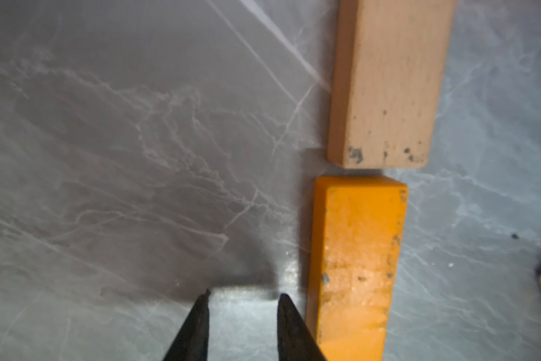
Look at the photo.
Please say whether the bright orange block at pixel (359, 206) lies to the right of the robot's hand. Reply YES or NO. YES
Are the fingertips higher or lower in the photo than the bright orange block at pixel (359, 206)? lower
